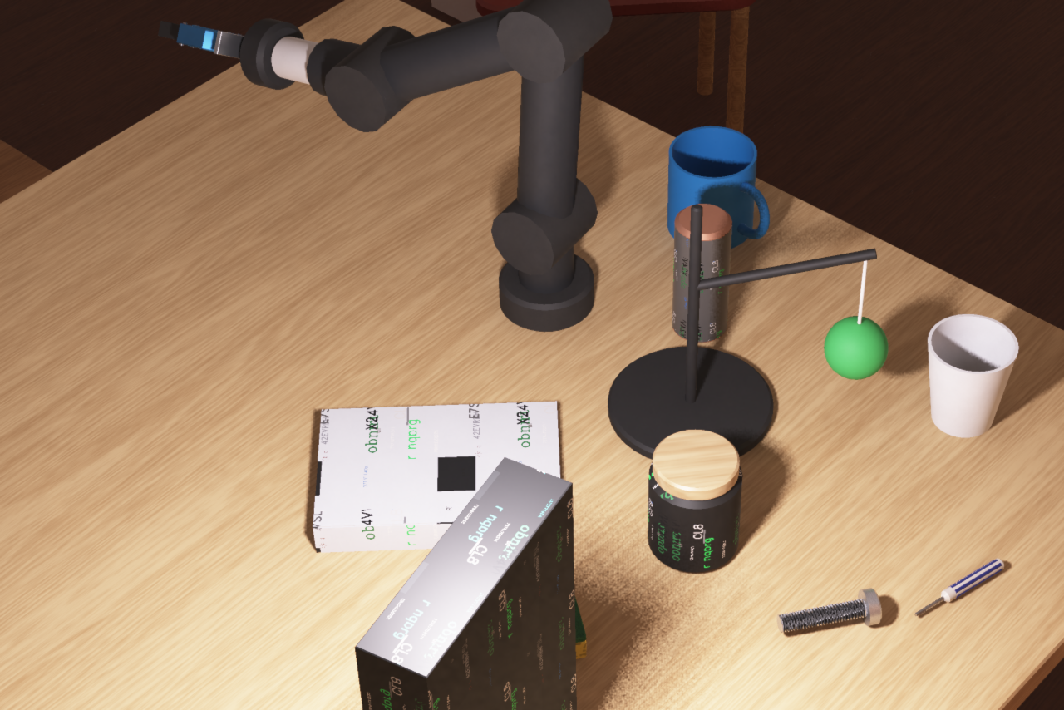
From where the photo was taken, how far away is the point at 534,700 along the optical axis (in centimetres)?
155.3

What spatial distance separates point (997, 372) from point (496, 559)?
62.5 centimetres

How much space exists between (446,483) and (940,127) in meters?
2.14

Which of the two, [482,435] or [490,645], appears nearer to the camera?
[490,645]

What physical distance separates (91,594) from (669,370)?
0.56 meters

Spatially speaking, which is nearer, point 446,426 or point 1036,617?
point 1036,617

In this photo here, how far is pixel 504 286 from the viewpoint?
204.8cm

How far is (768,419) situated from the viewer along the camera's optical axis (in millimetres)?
1935

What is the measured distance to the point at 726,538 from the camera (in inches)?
70.63

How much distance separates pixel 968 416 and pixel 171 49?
245.1cm

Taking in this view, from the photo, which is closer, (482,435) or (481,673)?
(481,673)

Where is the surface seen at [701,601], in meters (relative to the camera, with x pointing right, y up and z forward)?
(0.143, -0.208, 1.793)

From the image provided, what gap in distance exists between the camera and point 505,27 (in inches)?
72.21

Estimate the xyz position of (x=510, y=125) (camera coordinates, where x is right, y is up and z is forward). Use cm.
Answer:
(-2.3, 24.8, 229.9)

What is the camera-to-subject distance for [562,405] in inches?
77.73

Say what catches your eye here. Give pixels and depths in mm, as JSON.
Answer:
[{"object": "ball", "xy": [855, 347], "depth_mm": 1867}, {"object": "book", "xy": [418, 468], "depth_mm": 1873}]

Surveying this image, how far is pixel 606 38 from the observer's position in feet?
13.14

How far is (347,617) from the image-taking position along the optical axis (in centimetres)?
179.0
